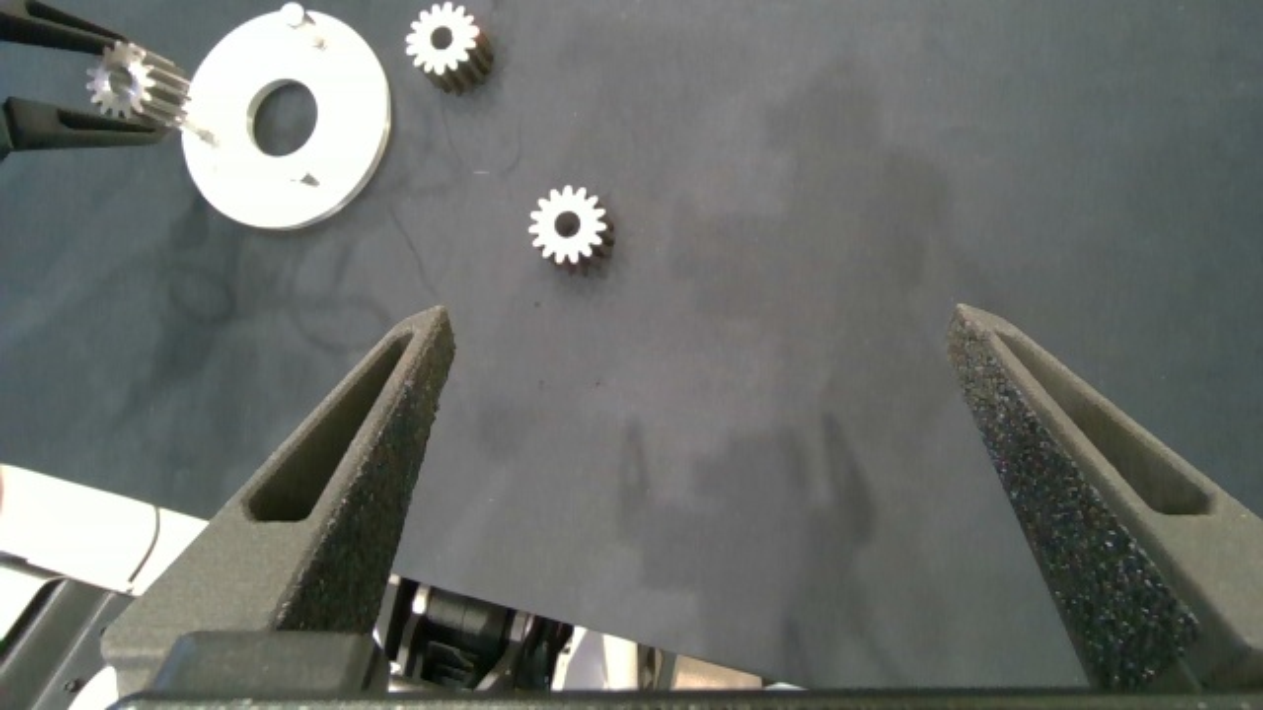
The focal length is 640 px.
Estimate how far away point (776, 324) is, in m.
0.34
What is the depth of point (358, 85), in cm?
38.5
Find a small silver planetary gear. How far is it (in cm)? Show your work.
Position in the image: (573, 227)
Endpoints: (559, 192), (580, 266)
Size in pixels = sqrt((580 - 559)^2 + (266 - 192)^2) = 77 px
Actual size: about 4.1 cm
Distance from the camera = focal length * actual size / size in pixels = 640 * 4.1 / 77 = 34.1 cm
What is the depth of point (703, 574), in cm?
33.5
